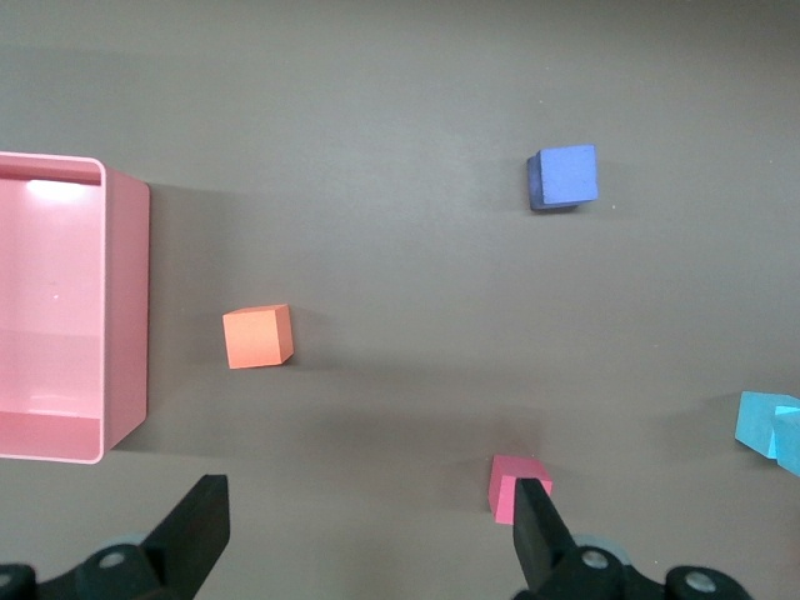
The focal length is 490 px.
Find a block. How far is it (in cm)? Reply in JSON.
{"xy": [256, 331], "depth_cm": 53.9}
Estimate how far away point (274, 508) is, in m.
0.627
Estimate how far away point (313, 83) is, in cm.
56.8
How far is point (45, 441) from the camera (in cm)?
54.6
